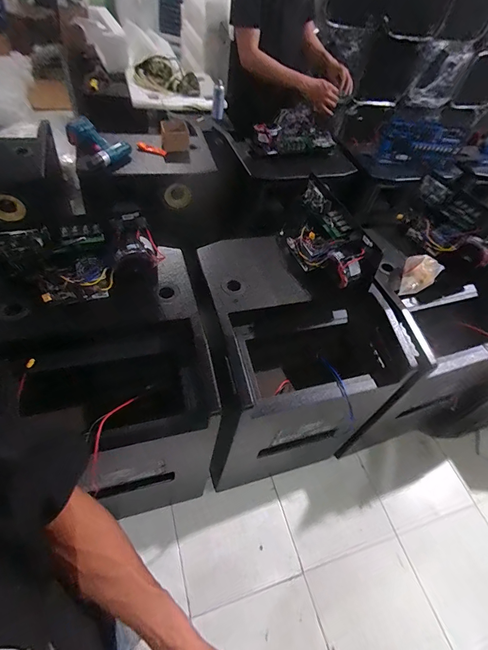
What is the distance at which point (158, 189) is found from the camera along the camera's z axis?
1286 mm

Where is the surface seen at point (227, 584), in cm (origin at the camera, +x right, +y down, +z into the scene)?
(-5.4, 84.4, 119.4)

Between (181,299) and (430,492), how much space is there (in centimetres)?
125.7

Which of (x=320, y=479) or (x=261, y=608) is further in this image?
(x=320, y=479)

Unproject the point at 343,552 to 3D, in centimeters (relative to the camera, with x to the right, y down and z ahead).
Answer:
(35.1, 80.1, 128.8)

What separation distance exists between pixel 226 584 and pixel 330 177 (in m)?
1.457

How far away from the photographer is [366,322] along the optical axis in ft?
3.312

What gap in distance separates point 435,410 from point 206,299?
0.973m

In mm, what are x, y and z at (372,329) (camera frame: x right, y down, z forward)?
(356, 12, 1003)

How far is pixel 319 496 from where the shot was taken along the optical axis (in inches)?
54.67

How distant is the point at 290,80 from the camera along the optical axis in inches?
54.19

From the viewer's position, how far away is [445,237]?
3.729 ft

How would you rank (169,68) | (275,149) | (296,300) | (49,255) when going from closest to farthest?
1. (49,255)
2. (296,300)
3. (275,149)
4. (169,68)

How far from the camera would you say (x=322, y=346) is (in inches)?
41.94

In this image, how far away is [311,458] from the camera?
136.6 centimetres

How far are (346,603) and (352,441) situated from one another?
508 millimetres

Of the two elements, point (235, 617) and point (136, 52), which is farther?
point (136, 52)

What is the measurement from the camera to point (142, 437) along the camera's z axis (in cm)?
79.9

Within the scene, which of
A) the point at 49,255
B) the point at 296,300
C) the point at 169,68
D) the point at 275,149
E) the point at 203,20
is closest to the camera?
the point at 49,255

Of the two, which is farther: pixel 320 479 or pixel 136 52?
pixel 136 52

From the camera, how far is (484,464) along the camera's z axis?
1.659 m

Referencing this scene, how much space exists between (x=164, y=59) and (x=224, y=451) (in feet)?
6.249

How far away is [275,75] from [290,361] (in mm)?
1103
